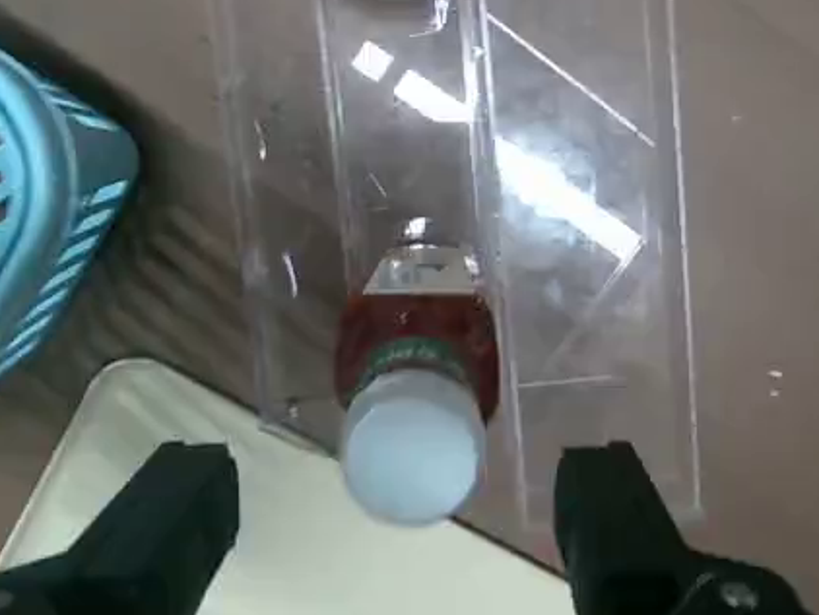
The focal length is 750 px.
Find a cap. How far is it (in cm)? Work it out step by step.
Position in the image: (412, 435)
Opposite edges: (402, 521), (423, 372)
Apparent span = √((423 - 402)² + (521 - 372)²) = 150 px
True span ≈ 4.1 cm
Distance = focal length × true span / apparent span = 750 × 4.1 / 150 = 20.5 cm
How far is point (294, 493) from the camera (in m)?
0.496
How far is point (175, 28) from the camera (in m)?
0.462
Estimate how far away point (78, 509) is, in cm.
49.7
